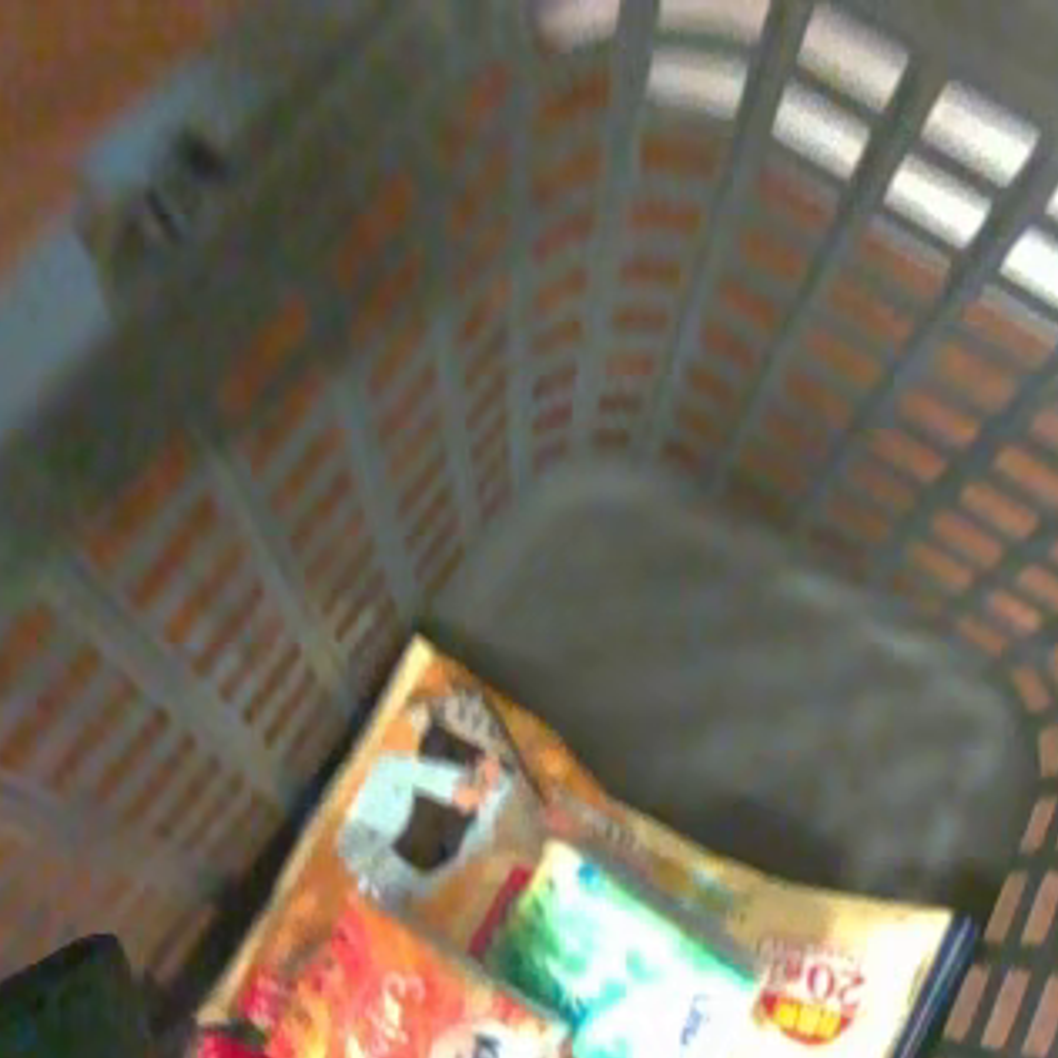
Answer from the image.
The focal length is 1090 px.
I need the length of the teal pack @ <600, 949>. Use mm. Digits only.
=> 76
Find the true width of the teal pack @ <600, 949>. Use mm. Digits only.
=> 49
